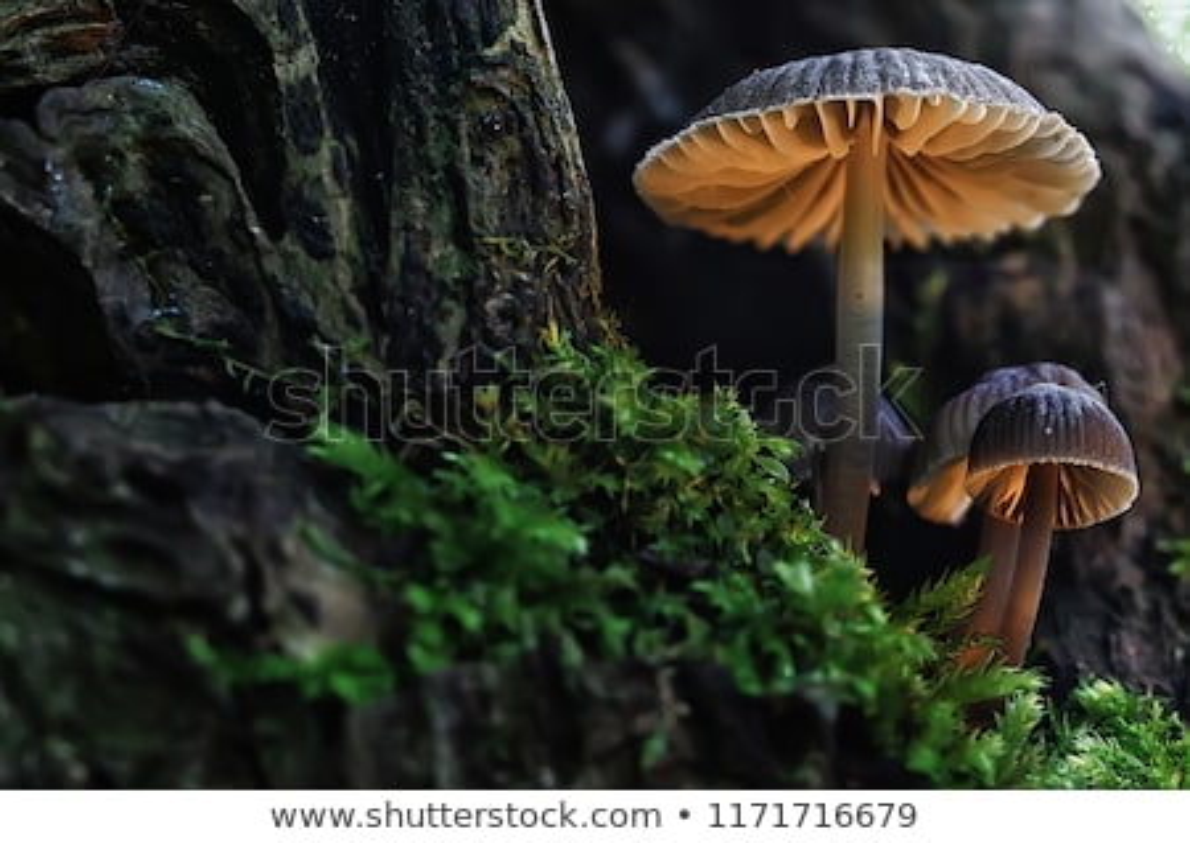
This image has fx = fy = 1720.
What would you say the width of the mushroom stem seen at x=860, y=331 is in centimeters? 0.3 cm
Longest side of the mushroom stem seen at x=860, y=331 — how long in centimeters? 2.8 cm
